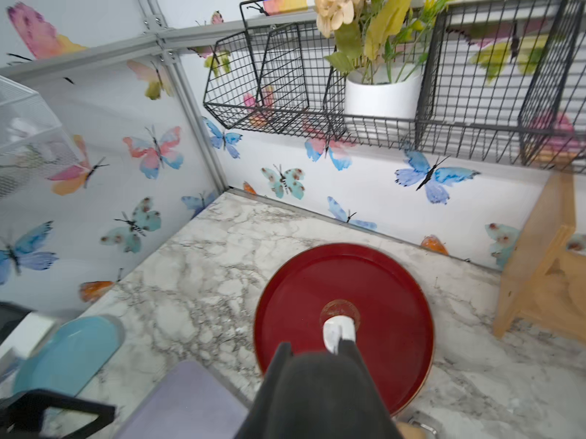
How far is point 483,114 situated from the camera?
1.139 ft

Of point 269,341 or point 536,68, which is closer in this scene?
point 536,68

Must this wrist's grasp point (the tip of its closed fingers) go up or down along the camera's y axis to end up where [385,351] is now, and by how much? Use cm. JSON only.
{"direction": "down", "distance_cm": 14.7}

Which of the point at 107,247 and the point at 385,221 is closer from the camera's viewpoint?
the point at 385,221

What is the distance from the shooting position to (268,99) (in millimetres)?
522

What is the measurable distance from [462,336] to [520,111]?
1.065 ft

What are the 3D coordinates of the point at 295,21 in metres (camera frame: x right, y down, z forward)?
(0.005, -0.296, 0.392)

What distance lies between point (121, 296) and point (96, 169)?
27.2 cm

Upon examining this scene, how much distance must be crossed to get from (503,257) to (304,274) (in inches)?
15.18

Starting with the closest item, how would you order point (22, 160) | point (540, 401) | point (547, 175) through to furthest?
point (540, 401)
point (547, 175)
point (22, 160)

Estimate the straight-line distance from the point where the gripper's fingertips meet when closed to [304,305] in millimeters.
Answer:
389

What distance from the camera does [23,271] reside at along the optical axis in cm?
52.8

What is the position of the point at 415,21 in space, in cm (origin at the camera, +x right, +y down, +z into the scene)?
(14.4, -21.7, 27.7)

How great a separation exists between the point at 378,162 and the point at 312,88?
188 mm

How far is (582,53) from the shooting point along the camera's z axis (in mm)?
260

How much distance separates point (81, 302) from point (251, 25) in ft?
2.24

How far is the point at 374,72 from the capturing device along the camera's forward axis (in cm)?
28.3

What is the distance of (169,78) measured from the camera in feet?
2.15

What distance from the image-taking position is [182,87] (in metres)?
0.67

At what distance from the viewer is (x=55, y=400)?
0.878 ft

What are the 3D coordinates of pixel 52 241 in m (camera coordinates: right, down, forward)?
(-0.504, 0.043, 0.555)

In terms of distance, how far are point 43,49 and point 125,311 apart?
0.48 m

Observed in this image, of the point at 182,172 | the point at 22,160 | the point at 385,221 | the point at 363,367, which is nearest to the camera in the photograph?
the point at 363,367

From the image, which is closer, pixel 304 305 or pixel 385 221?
pixel 304 305

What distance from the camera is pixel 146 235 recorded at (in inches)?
27.97

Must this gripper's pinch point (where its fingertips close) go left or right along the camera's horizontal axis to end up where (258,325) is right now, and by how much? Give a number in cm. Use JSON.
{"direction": "left", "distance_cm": 6.7}

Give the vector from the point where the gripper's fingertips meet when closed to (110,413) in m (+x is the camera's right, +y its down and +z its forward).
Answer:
(-0.204, 0.147, 0.188)
